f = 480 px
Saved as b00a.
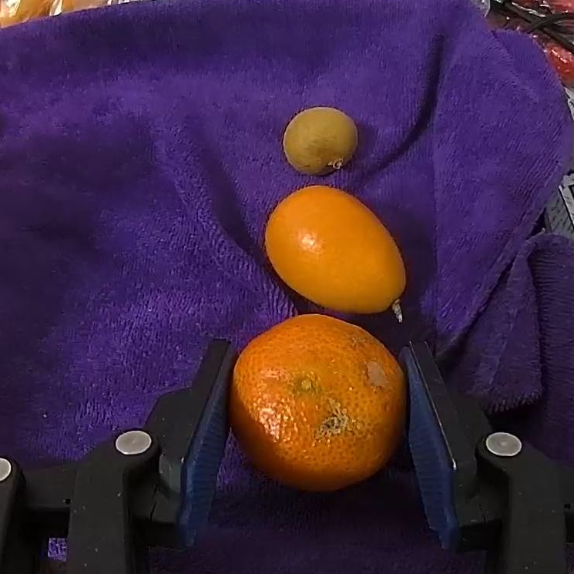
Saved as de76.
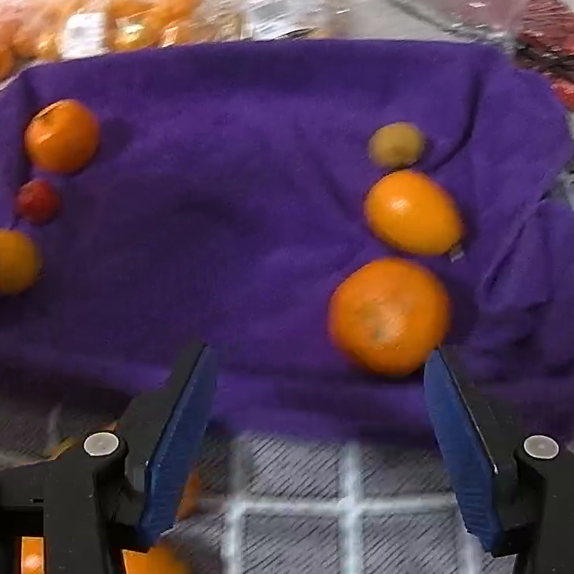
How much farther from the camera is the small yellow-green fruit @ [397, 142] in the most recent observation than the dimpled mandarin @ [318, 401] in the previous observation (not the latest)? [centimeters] 13.3 cm
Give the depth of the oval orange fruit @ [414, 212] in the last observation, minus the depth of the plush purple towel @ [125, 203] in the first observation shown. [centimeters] 3.0 cm
